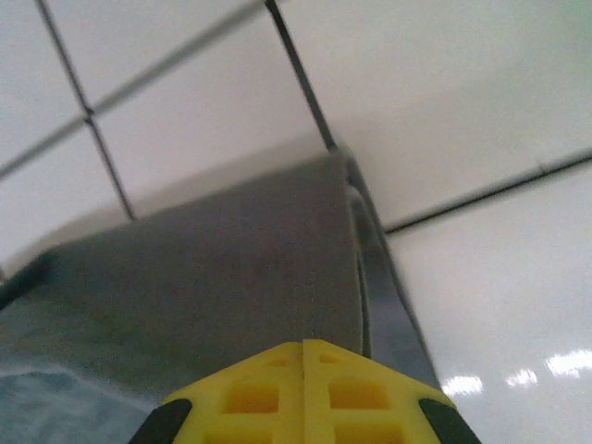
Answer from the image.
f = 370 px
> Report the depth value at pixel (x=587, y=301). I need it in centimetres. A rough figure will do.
12 cm
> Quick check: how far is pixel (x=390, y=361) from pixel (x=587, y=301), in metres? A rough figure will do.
0.07 m
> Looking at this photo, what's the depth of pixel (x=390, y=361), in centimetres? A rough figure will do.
14 cm
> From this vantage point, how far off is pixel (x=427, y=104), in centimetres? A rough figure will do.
13 cm
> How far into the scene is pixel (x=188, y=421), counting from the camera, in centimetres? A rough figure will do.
6 cm
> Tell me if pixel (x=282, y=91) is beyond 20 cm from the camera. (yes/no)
no
